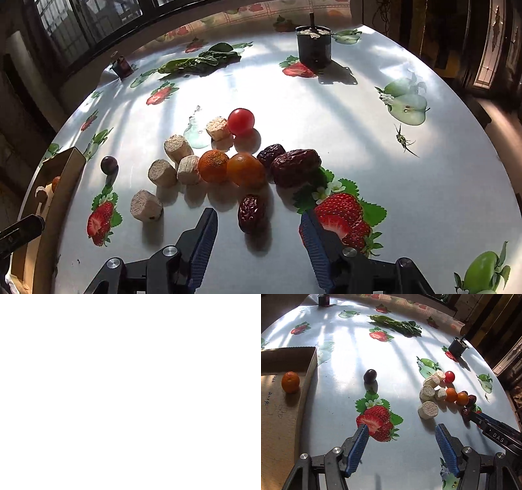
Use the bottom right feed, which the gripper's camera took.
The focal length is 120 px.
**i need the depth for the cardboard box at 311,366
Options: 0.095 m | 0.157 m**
0.157 m

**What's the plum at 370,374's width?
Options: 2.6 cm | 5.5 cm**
2.6 cm

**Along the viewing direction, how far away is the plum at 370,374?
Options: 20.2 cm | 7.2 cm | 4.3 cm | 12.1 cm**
20.2 cm

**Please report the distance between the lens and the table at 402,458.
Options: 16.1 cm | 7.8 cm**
16.1 cm

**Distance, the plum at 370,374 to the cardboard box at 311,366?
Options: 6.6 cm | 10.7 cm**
10.7 cm

